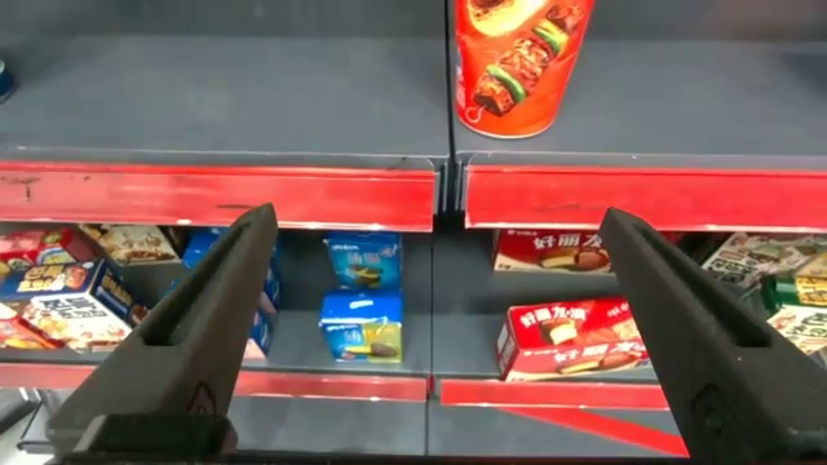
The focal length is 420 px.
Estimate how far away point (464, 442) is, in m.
0.849
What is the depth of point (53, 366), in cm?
59.3
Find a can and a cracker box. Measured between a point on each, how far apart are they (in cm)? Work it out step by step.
Can: pixel (518, 34), depth: about 21.5 cm
Cracker box: pixel (564, 337), depth: about 50.2 cm
Gap in the image plane: about 26.0 cm
Depth gap = 50.2 - 21.5 = 28.7 cm
Straight-line distance = sqrt(gap in the image plane^2 + depth gap^2) = sqrt(26.0^2 + 28.7^2) = 38.7 cm
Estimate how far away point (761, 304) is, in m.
0.496
